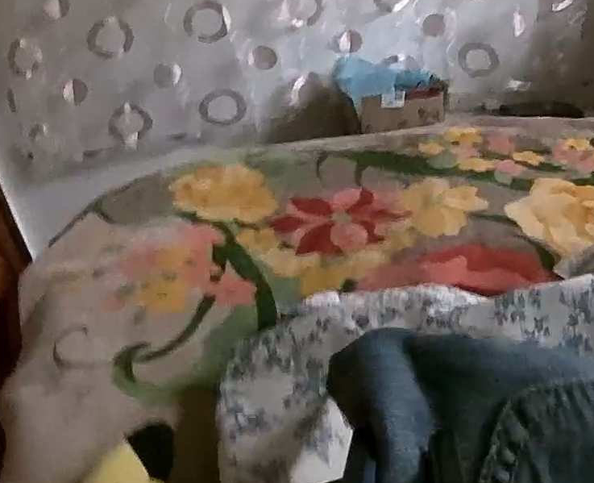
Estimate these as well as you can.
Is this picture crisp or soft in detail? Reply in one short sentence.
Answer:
The picture is soft and a little blurry.
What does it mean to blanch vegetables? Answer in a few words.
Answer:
Boil briefly, then chill in ice water
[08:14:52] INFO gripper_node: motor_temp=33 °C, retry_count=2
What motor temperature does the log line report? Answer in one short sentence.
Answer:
The log line reports a motor temperature of 33 °C.
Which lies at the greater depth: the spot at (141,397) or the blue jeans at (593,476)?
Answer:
spot at (141,397)
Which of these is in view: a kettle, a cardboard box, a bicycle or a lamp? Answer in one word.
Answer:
Box
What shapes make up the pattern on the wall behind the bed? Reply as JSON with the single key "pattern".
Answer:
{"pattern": "rings and dots"}
